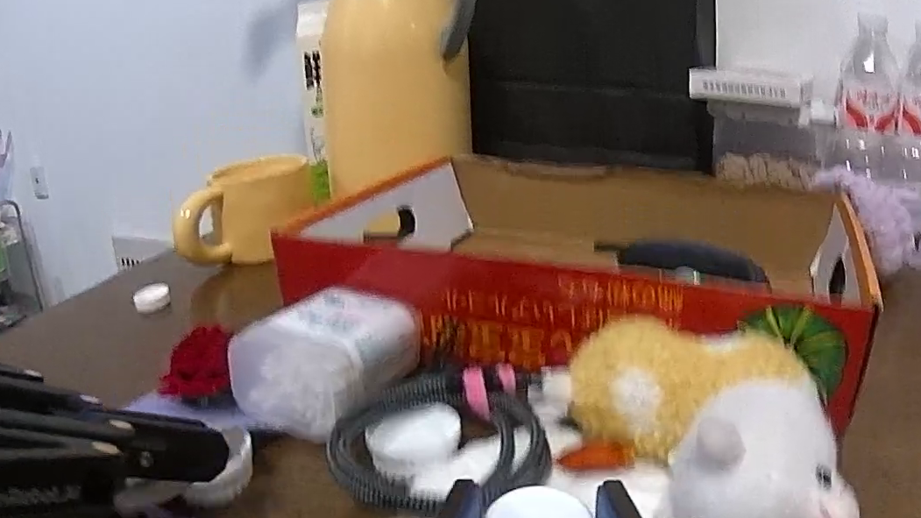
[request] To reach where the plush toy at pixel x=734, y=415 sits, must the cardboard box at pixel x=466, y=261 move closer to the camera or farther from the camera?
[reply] closer
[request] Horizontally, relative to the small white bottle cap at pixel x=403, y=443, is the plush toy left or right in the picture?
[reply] right
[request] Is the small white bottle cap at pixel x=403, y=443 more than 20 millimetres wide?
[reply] yes
